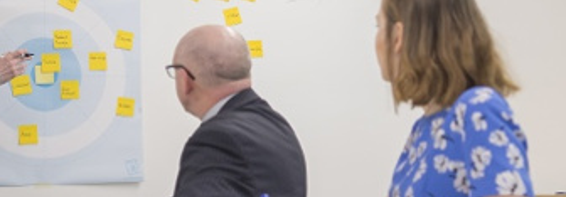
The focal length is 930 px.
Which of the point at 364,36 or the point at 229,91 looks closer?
the point at 229,91

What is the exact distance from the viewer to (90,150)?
3.52 metres

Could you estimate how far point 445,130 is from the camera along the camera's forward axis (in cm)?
163

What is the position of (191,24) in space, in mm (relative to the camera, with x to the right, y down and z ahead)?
(-372, -299, 3754)

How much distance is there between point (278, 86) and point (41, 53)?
0.98 metres

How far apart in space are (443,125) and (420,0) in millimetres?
266

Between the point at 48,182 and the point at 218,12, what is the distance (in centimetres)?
98

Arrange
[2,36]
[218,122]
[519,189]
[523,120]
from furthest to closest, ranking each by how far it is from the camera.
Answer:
1. [523,120]
2. [2,36]
3. [218,122]
4. [519,189]

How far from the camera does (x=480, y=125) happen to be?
1.54m

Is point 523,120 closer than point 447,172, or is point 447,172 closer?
point 447,172

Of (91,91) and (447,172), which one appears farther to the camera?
(91,91)

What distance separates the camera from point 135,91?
3.63 m

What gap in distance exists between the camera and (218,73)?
2398mm

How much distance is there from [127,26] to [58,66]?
0.32 metres

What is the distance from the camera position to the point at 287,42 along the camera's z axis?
3.89 meters

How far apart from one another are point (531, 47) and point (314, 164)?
3.88 feet

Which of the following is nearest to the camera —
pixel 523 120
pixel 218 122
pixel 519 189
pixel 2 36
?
pixel 519 189

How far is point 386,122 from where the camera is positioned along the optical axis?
13.2ft

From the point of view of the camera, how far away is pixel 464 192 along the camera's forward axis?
161 centimetres

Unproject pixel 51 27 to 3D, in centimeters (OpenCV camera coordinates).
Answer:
(-88, -27, 351)

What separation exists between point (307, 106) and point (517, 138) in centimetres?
237

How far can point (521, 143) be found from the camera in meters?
1.55

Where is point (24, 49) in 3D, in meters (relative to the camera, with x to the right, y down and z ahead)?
(-0.97, -0.18, 3.44)
